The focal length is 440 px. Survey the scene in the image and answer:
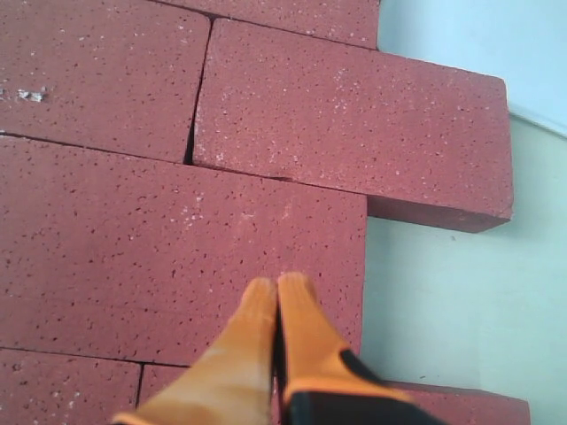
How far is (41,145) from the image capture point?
0.271 m

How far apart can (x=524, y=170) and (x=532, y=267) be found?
87 mm

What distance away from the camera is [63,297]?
24.8 centimetres

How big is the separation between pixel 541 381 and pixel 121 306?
0.316m

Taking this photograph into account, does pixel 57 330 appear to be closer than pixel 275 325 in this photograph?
No

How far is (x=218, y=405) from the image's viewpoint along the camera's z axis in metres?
0.062

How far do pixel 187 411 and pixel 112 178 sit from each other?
235 millimetres

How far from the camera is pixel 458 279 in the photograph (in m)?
0.352

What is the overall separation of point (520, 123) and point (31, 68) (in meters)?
0.399

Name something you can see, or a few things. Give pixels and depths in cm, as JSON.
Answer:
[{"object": "flat brick", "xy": [178, 240], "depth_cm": 26.9}]

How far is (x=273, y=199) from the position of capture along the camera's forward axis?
28.8 cm

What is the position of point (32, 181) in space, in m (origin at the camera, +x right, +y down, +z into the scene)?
(-0.150, -0.007, 0.264)

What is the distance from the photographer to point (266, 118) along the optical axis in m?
0.304

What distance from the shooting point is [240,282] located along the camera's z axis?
10.57 inches

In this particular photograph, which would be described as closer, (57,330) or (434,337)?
(57,330)

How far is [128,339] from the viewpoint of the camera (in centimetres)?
24.8

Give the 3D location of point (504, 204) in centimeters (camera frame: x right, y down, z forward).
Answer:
(16.1, 0.9, 32.0)
